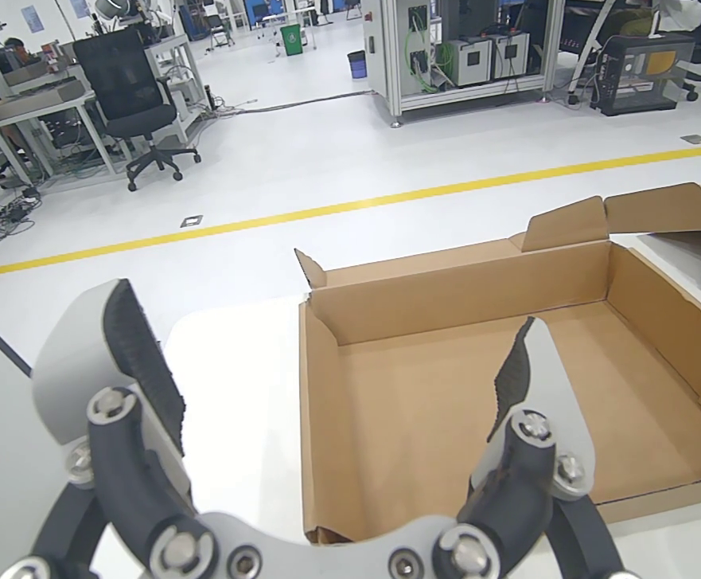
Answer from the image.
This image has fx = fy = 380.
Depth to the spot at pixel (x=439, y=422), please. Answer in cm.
32.6 centimetres.

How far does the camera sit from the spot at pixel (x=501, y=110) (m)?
2.957 metres.

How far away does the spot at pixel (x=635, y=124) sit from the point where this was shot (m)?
2.476 metres.

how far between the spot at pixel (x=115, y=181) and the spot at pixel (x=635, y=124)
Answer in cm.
382.3 centimetres.

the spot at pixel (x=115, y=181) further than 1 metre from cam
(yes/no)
Yes.

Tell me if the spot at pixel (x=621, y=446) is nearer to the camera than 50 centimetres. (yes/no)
Yes.

